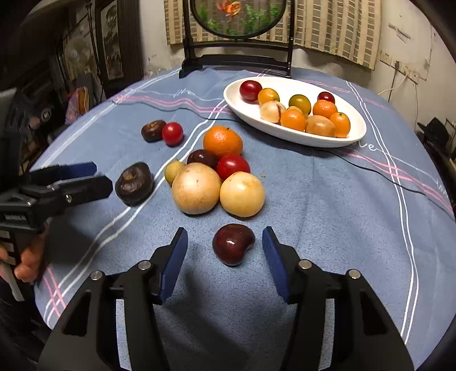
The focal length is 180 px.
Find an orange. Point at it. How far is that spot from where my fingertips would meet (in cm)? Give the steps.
Where the fingertips would meet: at (227, 234), depth: about 12.9 cm
Orange: at (223, 141), depth: about 17.9 cm
Ahead = object depth - fingertip depth = 17.9 - 12.9 = 5.0 cm
Right of the fingertips: about -0.4 cm
Down from the fingertips: about -8.3 cm
Straight-line distance = sqrt(ahead^2 + right^2 + down^2) = sqrt(5.0^2 + (-0.4)^2 + (-8.3)^2) = 9.7 cm
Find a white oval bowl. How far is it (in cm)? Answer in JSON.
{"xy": [285, 133], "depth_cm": 19.2}
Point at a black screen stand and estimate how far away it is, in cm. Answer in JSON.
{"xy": [236, 59], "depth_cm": 46.4}
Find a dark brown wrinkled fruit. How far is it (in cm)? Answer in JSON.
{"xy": [133, 184], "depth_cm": 15.9}
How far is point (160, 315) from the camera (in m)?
0.096
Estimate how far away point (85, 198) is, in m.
0.095
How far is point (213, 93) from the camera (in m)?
0.342
